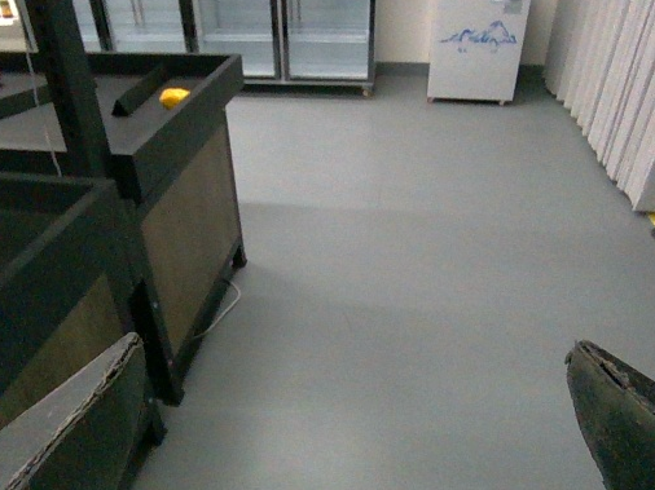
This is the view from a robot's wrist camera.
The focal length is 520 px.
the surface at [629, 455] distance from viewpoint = 8.4cm
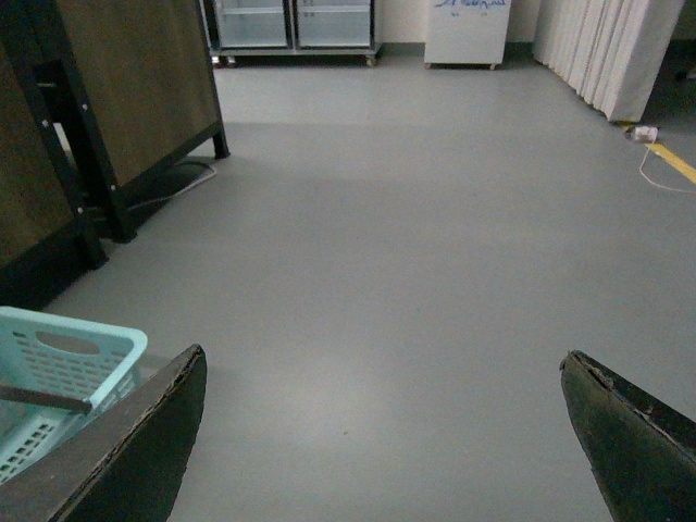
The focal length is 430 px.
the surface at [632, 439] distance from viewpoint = 7.8cm
